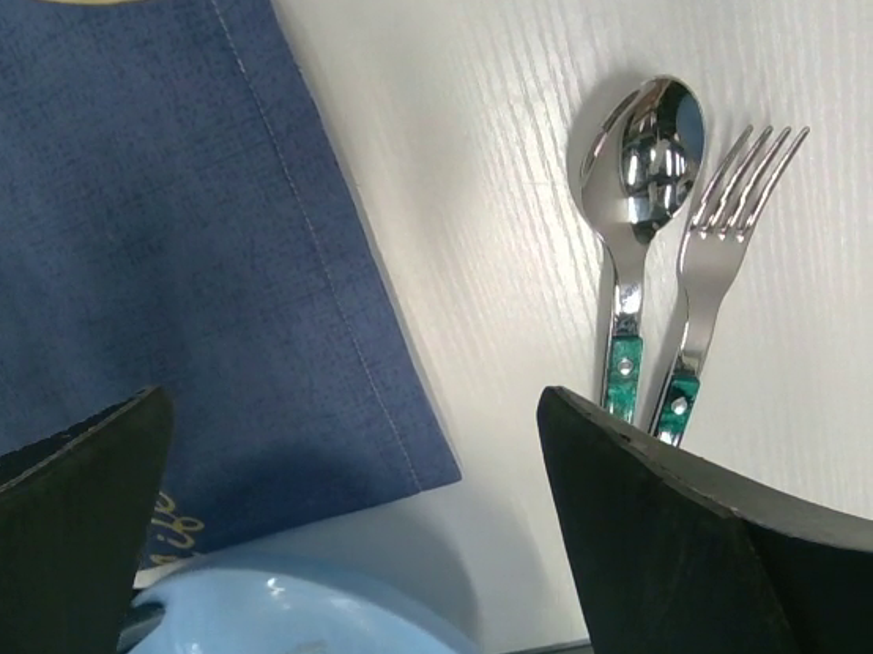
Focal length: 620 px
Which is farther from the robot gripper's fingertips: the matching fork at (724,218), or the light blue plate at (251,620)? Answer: The light blue plate
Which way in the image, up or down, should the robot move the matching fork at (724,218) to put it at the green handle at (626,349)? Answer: Down
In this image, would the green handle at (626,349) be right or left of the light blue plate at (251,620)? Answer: Right
